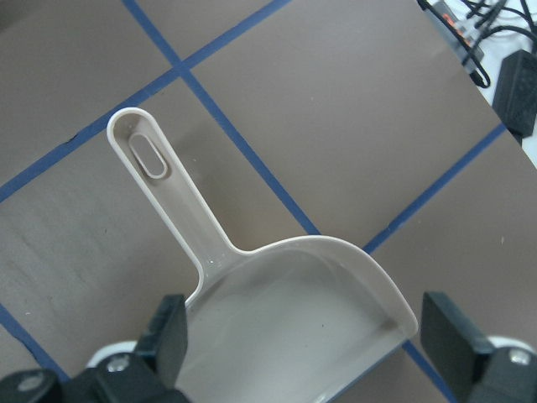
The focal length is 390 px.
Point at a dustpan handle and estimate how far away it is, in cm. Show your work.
Location: (137, 138)
Opposite edges: (119, 110), (221, 268)
Span in pixels = √((221 - 119)² + (268 - 110)²) = 188 px
True span ≈ 15.9 cm
Distance from the camera = focal length × true span / span in pixels = 390 × 15.9 / 188 = 33.0 cm
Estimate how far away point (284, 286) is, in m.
0.352
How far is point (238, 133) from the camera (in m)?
0.355
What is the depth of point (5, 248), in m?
0.311
